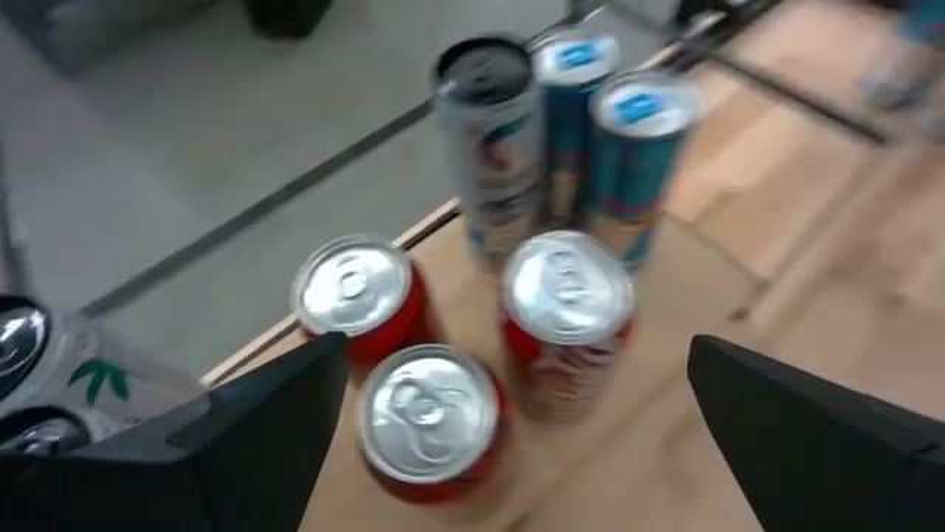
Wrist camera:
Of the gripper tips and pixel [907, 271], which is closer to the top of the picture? Pixel [907, 271] is closer to the top edge than the gripper tips.
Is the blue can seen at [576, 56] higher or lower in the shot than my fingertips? In the shot, the blue can seen at [576, 56] appears higher than the fingertips.
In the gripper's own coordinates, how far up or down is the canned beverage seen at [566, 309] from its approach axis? The up/down move of the end effector in its own frame that lines it up with the canned beverage seen at [566, 309] is 28 millimeters down.
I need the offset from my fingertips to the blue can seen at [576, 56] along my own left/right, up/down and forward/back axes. Travel 45 millimeters right, 77 millimeters up and 196 millimeters forward.
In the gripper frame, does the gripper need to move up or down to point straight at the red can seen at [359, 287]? In the gripper's own frame, the vertical direction toward the red can seen at [359, 287] is down.
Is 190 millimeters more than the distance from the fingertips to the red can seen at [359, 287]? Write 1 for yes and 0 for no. 1
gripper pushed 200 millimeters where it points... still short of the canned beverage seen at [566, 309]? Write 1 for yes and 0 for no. 0
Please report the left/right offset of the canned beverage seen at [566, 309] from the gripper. It comes to 27 millimeters right.
